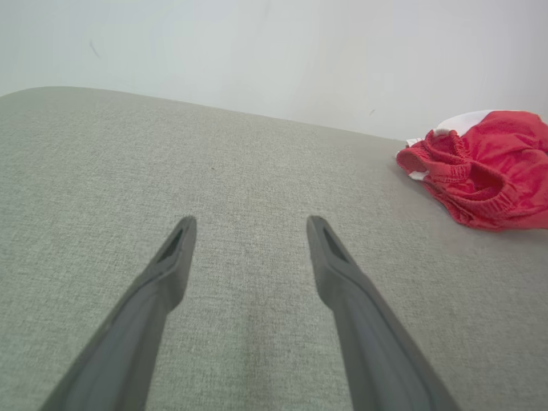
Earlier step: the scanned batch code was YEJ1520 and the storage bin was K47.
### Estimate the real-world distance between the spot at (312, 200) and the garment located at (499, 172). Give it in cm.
15.5 cm

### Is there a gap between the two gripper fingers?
Yes, the two fingers are apart.

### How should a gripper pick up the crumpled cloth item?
Pinch a raised fold of the fabric and lift it slowly so it doesn't snag or slip.

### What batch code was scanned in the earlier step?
The scanned batch code was YEJ1520.

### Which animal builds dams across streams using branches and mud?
The beaver builds dams from branches and mud.

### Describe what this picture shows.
Two dark gripper fingers reach over a grey-green fabric-like surface, with a crumpled red cloth item at the right and a pale wall behind.

